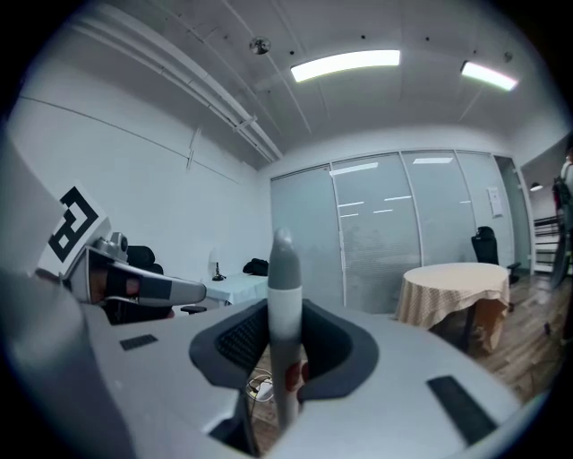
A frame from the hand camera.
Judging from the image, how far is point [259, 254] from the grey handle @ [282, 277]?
2.20m.
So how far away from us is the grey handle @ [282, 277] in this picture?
0.08m.
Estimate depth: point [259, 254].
2.21m.
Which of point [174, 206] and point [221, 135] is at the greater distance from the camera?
Point [221, 135].
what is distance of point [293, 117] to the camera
2.22m.
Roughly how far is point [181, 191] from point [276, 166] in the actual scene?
1.67m.
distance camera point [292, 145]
2.24m.
